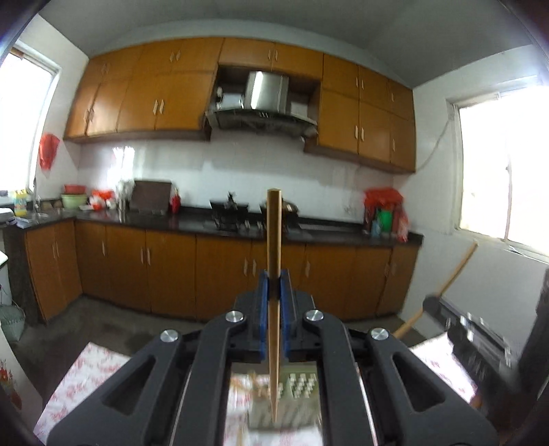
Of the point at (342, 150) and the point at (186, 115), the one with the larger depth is the point at (342, 150).
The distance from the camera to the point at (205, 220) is 1.60 m.
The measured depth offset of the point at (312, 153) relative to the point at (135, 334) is 0.77 m.
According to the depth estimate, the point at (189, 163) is 1.77 m from the camera.
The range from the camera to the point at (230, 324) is 0.07 m.
